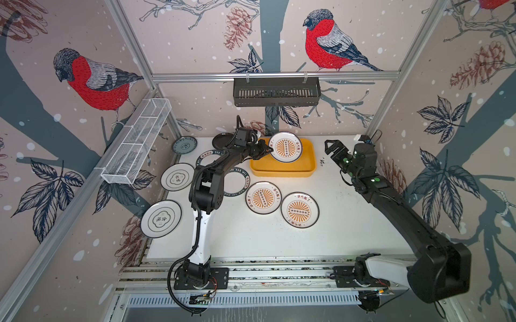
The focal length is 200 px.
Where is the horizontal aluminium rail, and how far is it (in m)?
(246, 75), 0.915 m
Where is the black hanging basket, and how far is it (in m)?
(256, 93), 1.071 m
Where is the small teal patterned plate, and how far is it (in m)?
(185, 144), 1.203 m
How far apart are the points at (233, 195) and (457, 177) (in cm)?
87.4
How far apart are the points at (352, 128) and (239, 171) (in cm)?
74.1
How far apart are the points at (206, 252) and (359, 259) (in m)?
0.525
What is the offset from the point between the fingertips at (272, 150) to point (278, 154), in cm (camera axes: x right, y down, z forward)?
2.7, 1.9, -0.1
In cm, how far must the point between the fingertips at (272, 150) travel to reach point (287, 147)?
7.8
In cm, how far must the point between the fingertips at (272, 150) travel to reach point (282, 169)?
10.7
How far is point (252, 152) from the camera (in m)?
0.892
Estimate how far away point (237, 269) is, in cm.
77.8
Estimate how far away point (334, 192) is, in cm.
97.5
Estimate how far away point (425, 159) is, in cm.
80.0
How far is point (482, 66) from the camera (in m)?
0.582
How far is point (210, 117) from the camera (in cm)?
115.1
